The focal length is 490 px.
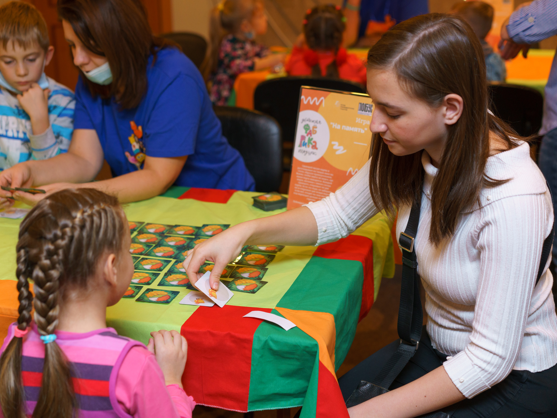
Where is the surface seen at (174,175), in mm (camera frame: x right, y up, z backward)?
(-335, 109, -1591)

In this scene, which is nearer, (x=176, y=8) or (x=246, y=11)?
(x=246, y=11)

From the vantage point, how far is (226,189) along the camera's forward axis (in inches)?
66.2

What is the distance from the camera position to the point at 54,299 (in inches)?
30.0

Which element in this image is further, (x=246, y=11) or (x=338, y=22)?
(x=246, y=11)

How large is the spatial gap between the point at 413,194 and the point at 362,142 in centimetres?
31

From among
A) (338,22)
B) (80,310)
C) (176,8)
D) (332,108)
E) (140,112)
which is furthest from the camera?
(176,8)

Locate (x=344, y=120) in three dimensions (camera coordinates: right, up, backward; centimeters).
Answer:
(18, 24, -134)

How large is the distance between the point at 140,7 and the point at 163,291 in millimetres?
999

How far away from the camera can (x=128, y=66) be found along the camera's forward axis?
1527 millimetres

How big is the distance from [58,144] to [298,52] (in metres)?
2.19

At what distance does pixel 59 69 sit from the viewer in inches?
171

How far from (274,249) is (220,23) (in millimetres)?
3204

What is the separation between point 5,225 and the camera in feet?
4.44

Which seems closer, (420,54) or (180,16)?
(420,54)

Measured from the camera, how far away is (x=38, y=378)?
820 millimetres

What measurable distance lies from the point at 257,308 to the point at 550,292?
2.07 ft

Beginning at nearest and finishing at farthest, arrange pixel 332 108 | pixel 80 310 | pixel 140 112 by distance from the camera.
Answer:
1. pixel 80 310
2. pixel 332 108
3. pixel 140 112

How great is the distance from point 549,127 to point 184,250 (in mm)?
1313

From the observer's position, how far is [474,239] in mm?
922

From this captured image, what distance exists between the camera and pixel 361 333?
7.36ft

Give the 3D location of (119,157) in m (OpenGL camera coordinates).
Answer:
(-0.56, 0.18, -1.72)

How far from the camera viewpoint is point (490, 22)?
3096mm
